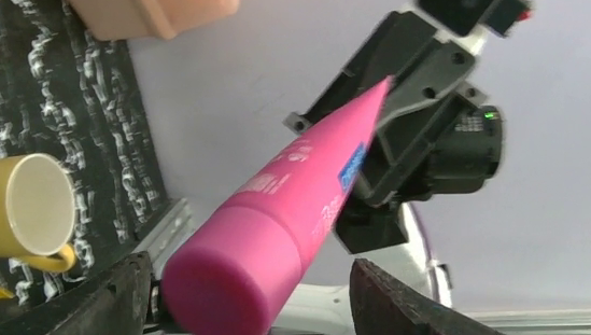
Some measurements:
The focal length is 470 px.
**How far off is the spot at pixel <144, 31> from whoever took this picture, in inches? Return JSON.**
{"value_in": 24.4}

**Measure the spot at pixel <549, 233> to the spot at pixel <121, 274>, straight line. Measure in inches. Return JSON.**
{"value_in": 33.1}

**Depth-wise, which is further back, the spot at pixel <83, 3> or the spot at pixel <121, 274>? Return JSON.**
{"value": "spot at pixel <83, 3>"}

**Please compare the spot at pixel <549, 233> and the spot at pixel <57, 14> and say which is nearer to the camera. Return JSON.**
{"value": "spot at pixel <57, 14>"}

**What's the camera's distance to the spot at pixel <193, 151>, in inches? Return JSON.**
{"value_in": 33.4}

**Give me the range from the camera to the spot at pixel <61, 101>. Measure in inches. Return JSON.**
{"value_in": 22.0}

